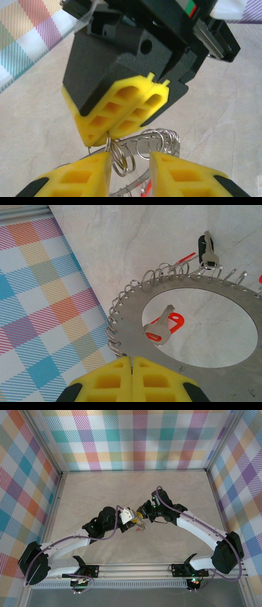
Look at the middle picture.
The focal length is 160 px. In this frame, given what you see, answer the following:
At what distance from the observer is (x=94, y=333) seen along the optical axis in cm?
71.1

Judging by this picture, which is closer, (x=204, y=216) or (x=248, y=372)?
(x=248, y=372)

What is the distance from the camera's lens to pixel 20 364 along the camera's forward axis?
572 millimetres

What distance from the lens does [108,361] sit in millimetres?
720

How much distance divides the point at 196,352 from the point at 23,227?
0.768 meters

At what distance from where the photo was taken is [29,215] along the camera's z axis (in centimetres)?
65.2

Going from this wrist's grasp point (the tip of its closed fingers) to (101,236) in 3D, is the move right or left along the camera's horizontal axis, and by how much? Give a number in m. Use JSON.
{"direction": "left", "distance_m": 0.073}

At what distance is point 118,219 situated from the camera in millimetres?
333

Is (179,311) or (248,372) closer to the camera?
(248,372)

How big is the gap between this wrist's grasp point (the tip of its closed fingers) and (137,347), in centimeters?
2.3

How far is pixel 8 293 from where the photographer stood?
0.589 meters

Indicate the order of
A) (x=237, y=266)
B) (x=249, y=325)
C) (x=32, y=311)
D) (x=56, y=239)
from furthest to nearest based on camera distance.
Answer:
(x=56, y=239), (x=32, y=311), (x=249, y=325), (x=237, y=266)

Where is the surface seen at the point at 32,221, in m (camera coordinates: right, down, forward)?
(-0.404, -0.346, 0.667)

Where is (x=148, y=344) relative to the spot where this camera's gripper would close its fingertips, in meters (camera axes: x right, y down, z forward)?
(0.013, -0.006, 0.024)

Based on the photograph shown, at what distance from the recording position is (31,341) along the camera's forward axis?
598 mm

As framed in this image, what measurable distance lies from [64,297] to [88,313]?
0.118m

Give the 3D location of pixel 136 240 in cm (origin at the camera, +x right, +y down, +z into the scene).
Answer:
(1.5, -12.6, 32.2)

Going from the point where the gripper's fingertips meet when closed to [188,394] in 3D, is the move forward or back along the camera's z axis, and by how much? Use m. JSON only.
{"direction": "back", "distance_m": 0.038}

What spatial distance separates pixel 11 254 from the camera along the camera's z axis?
24.17 inches

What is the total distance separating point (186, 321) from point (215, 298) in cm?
8.4

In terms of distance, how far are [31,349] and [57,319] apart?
141 millimetres

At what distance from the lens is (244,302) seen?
15.5cm

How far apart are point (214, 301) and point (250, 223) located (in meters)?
0.112

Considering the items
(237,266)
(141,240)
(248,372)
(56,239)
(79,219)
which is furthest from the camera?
(56,239)

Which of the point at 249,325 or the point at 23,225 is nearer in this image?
the point at 249,325

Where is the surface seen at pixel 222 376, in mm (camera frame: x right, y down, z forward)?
(61, 47, 104)

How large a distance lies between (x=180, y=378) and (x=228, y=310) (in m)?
0.210
